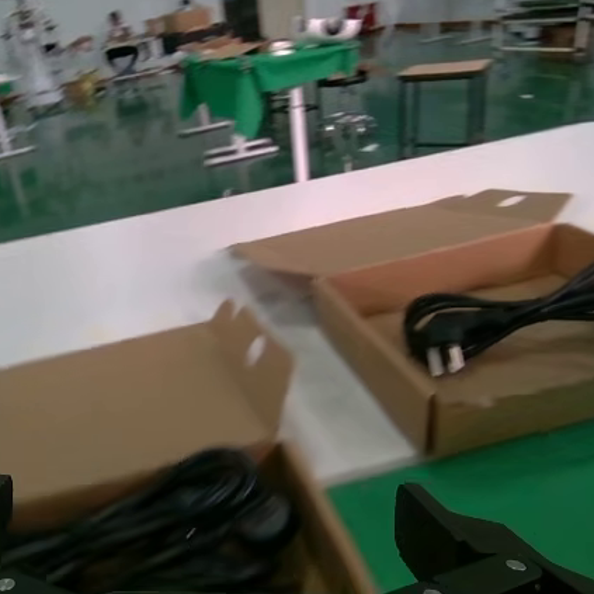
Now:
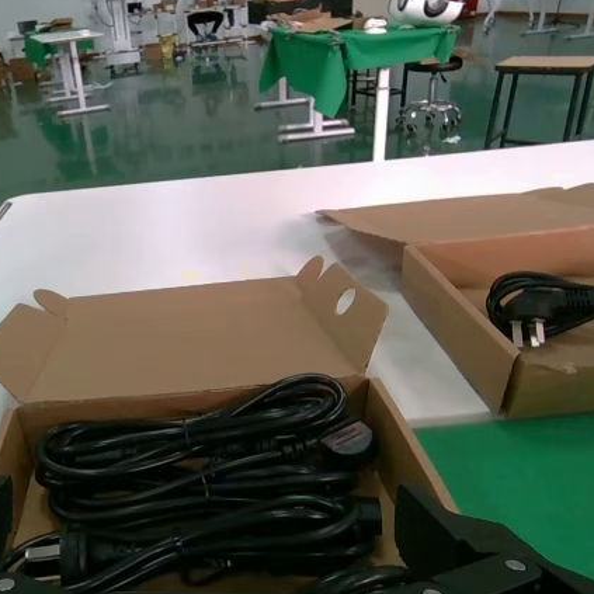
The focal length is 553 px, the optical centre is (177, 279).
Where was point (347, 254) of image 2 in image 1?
[262, 290]
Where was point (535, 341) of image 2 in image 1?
[454, 367]
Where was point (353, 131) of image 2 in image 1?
[276, 148]
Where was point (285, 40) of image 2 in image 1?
[198, 68]
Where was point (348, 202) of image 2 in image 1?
[264, 232]
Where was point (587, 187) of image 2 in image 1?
[487, 193]
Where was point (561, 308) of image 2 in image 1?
[472, 329]
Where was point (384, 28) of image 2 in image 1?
[289, 50]
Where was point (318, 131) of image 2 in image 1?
[242, 152]
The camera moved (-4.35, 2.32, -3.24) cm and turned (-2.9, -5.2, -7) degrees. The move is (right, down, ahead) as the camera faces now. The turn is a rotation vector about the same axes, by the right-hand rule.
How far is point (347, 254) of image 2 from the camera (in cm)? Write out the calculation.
In image 1: (262, 290)
Lens distortion: small
Without the rotation = (262, 290) rotated by (2.9, 5.2, 7) degrees = (314, 276)
Shift in x = 314 - 347 = -33 px
Pixels from centre = 314 - 177 = 137 px
Depth = (focal length * move right - pixels from centre * move ahead) / shift = (553 * (-4.35) - 137 * (-3.24)) / (-33) = (-2405.55 - (-443.88)) / (-33) = -1961.67 / (-33) = 59.4 cm
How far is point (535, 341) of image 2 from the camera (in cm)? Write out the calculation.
In image 1: (454, 367)
Lens distortion: small
Without the rotation = (454, 367) rotated by (2.9, 5.2, 7) degrees = (505, 380)
Shift in y = 380 - 341 = 39 px
Pixels from centre = 380 - 279 = 101 px
Depth = (focal length * move down - pixels from centre * move ahead) / shift = (553 * 2.32 - 101 * (-3.24)) / 39 = (1282.96 - (-327.24)) / 39 = 1610.2 / 39 = 41.3 cm
